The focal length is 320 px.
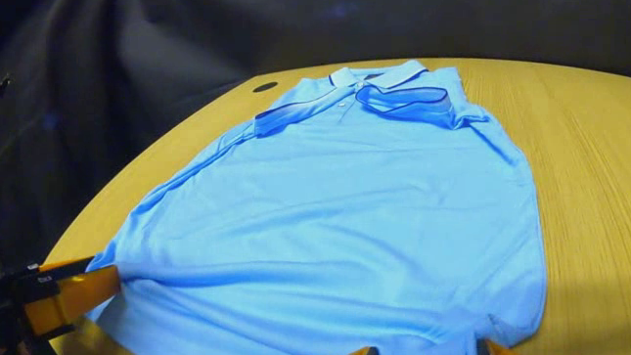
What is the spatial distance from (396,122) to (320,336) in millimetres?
256

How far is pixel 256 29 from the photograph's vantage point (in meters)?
0.669

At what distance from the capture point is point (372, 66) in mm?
587

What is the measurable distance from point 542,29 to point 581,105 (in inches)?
11.33

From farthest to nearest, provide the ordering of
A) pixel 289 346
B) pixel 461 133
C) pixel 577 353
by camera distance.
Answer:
pixel 461 133 → pixel 289 346 → pixel 577 353

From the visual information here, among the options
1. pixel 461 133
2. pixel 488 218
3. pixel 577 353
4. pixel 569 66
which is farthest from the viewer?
pixel 569 66

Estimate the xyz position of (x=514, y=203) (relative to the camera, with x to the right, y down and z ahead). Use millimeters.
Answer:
(131, 17, 178)

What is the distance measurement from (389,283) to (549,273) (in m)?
0.090

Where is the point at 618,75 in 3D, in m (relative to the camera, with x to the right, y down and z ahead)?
(0.555, -0.276, 0.375)

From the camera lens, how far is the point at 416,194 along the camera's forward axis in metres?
0.216

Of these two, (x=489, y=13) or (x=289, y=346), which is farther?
(x=489, y=13)

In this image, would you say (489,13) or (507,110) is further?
(489,13)

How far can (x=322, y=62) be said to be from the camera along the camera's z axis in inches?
26.75

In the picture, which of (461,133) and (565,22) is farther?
(565,22)

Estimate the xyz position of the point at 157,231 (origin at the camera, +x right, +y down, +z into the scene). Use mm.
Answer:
(-160, 49, 279)

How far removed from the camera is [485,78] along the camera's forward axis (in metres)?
0.417

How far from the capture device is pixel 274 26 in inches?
25.65

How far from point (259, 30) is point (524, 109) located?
2.010 feet

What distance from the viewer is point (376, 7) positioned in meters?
0.549

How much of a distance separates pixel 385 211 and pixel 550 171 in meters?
0.137

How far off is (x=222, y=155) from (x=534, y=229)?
1.087 feet

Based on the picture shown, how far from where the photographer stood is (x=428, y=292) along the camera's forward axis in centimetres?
14.5

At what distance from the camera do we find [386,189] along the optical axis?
232 mm
